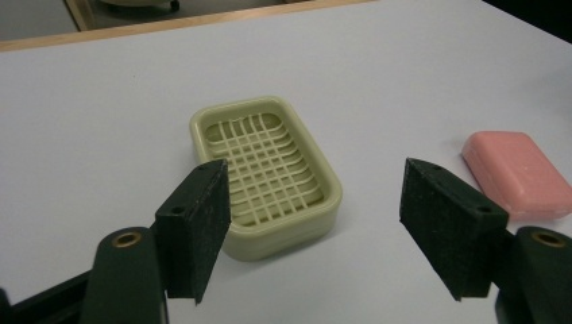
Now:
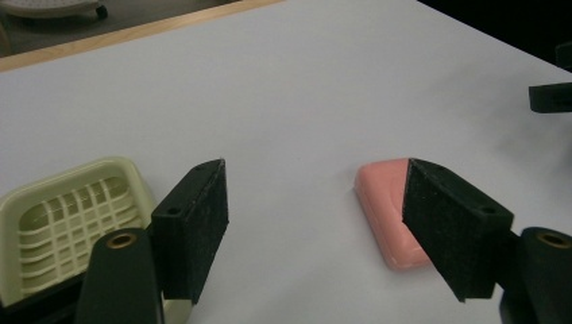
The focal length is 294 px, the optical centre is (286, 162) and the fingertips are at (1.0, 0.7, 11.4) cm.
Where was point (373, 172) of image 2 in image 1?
[485, 138]
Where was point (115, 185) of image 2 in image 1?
[268, 120]
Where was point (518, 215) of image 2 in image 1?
out of view
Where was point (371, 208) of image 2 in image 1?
[484, 166]
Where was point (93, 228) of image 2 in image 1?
[257, 148]
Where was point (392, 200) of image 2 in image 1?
[505, 160]
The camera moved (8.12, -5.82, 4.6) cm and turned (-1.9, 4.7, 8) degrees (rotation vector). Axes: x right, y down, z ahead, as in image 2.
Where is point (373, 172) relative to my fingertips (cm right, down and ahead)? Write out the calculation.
Same point in image 1: (485, 138)
Lens distortion: small
Without the rotation = (485, 138) rotated by (1.9, -4.7, -8) degrees = (447, 105)
Shift in x = 447 - 373 = 74 px
Pixels from centre = 447 - 286 = 161 px
Depth = (focal length * move right - pixels from centre * move ahead) / shift = (294 * 8.12 - 161 * 4.6) / 74 = (2387.28 - 740.6) / 74 = 1646.68 / 74 = 22.3 cm
Right of the camera = (x - centre x) * depth / focal length = (373 - 286) * 22.3 / 294 = 6.6 cm
Down from the camera = (y - centre y) * depth / focal length = (172 - 162) * 22.3 / 294 = 0.8 cm
Offset = (right, down, depth) - fingertips = (6.6, 0.8, 22.3) - (1.0, 0.7, 11.4) = (5.6, 0.1, 10.9) cm
Would closing now pinch that exact spot? no
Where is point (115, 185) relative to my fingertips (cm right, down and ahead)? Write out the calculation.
Same point in image 1: (268, 120)
Lens distortion: small
Without the rotation = (268, 120) rotated by (1.9, -4.7, -8) degrees = (237, 114)
Shift in x = 237 - 115 = 122 px
Pixels from centre = 237 - 286 = -49 px
Depth = (focal length * move right - pixels from centre * move ahead) / shift = (294 * 8.12 - (-49) * 4.6) / 122 = (2387.28 - (-225.4)) / 122 = 2612.68 / 122 = 21.4 cm
Right of the camera = (x - centre x) * depth / focal length = (115 - 286) * 21.4 / 294 = -12.4 cm
Down from the camera = (y - centre y) * depth / focal length = (185 - 162) * 21.4 / 294 = 1.7 cm
Offset = (right, down, depth) - fingertips = (-12.4, 1.7, 21.4) - (1.0, 0.7, 11.4) = (-13.4, 1.0, 10.0) cm
Would closing now pinch that exact spot? no
